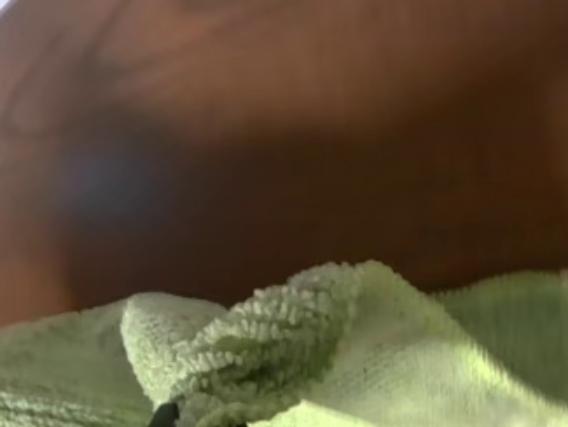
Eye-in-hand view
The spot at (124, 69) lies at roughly 0.352 m from the camera.
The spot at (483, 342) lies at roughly 0.216 m from the camera.
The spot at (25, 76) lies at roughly 0.417 m from the camera.
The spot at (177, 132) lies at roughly 0.321 m from the camera.
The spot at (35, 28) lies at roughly 0.415 m from the camera.
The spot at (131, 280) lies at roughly 0.329 m from the camera.
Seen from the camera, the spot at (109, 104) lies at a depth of 0.358 m.
